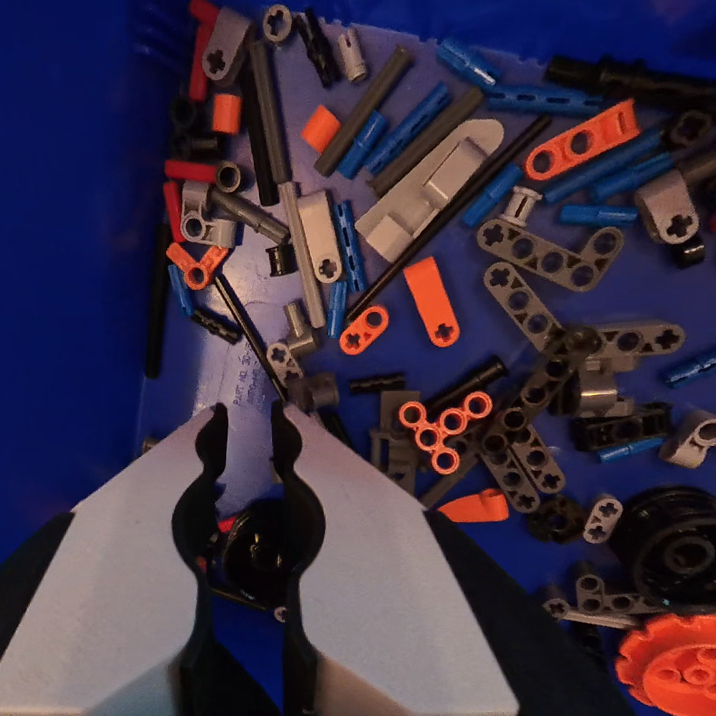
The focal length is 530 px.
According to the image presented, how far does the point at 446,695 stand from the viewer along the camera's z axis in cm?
6.1

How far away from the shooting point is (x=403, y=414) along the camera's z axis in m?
0.156

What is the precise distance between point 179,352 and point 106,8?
0.087 metres

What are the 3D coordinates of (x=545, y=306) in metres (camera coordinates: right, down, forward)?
(0.046, -0.010, 0.153)

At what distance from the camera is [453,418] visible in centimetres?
16.3

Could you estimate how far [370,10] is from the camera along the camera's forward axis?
14.1 cm

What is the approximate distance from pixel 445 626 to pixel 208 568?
0.136 m

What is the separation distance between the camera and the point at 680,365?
161 millimetres

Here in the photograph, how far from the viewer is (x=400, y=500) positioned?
0.320 feet

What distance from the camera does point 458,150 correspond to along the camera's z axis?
14.6 cm

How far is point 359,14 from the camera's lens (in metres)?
0.143

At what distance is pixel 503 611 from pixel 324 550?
2.7 cm

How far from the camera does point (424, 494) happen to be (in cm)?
17.2

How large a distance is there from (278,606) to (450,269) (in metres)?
0.129

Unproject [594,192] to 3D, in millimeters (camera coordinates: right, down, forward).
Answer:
(53, -36, 150)

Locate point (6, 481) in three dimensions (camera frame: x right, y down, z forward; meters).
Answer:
(-0.086, 0.030, 0.112)
